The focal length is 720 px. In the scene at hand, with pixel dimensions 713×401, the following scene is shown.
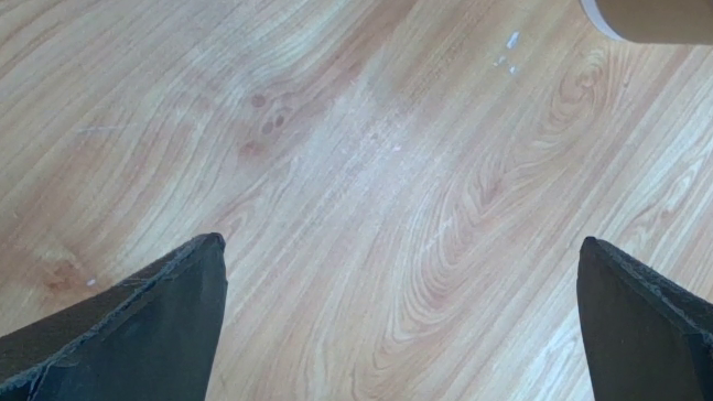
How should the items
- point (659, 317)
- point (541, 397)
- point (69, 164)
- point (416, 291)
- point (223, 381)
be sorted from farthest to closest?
point (541, 397) → point (416, 291) → point (223, 381) → point (69, 164) → point (659, 317)

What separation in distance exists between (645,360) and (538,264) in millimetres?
243

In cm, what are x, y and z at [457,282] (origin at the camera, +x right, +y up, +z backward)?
(4.6, -3.7, -32.5)

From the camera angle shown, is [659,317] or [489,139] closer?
[659,317]

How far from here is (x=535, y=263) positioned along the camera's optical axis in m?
0.344

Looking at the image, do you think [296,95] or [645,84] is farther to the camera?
[645,84]

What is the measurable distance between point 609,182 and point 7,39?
27.7 centimetres

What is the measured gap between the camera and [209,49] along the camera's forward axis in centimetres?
26.7

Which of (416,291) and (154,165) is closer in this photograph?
(154,165)

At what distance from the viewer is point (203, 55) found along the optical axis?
266 millimetres

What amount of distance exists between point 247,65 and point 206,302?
154 millimetres

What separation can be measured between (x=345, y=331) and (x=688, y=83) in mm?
237

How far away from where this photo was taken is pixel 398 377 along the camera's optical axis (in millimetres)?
315

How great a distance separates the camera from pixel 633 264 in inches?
4.85

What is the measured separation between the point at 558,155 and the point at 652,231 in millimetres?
81

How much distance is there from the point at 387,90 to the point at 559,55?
0.097 meters

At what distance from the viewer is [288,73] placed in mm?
281

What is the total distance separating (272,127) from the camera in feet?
0.918

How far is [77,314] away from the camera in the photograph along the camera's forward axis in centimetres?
10.3

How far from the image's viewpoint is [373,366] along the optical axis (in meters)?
0.309

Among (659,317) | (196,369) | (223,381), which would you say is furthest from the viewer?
(223,381)

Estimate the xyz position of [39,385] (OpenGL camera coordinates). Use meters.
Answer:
(-0.033, -0.019, -0.078)

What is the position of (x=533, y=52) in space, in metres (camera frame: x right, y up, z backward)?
(0.085, 0.071, -0.333)
